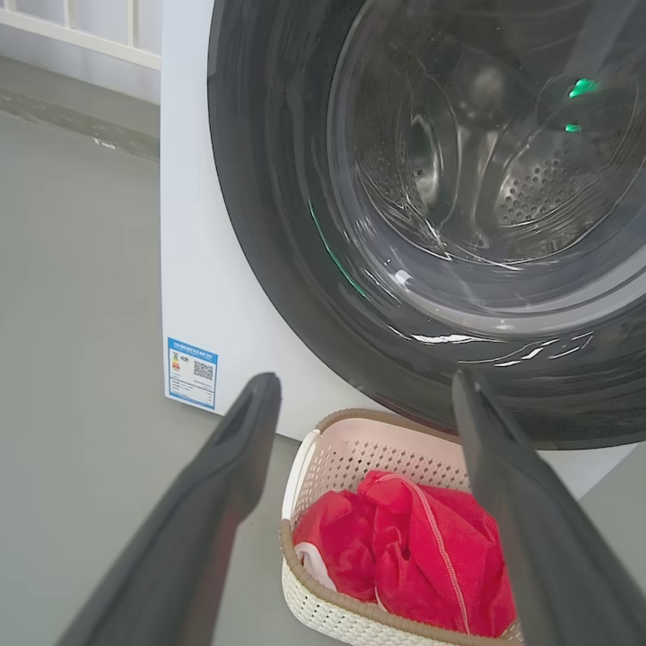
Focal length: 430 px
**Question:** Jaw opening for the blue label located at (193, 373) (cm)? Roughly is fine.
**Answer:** 7 centimeters

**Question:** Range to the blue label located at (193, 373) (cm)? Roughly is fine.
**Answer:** 60 centimeters

